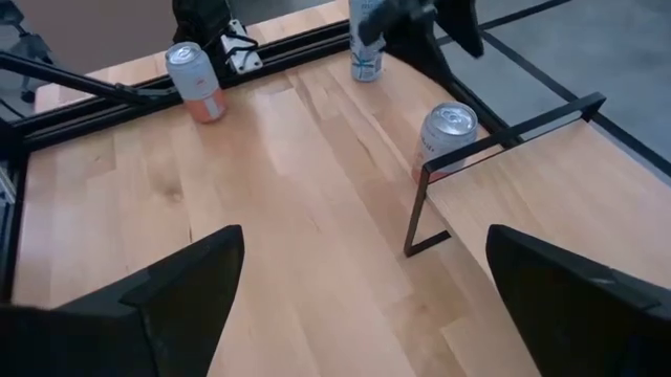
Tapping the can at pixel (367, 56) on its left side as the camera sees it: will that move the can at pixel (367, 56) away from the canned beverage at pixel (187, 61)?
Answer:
yes
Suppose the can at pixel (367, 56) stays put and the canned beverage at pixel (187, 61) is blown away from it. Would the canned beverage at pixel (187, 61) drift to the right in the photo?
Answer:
no
